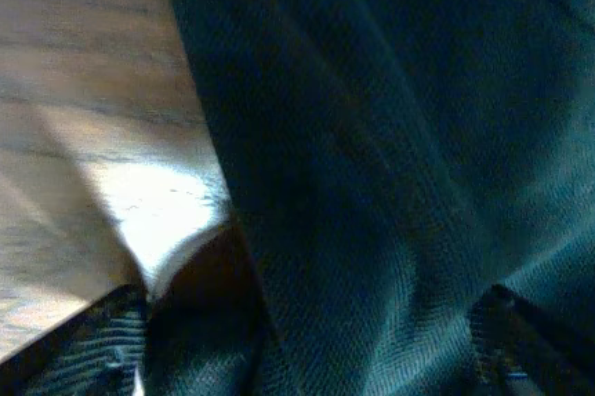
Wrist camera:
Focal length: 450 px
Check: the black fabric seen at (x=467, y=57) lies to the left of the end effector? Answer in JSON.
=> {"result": false}
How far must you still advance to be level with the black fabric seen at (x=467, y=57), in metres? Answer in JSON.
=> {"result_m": 0.011}
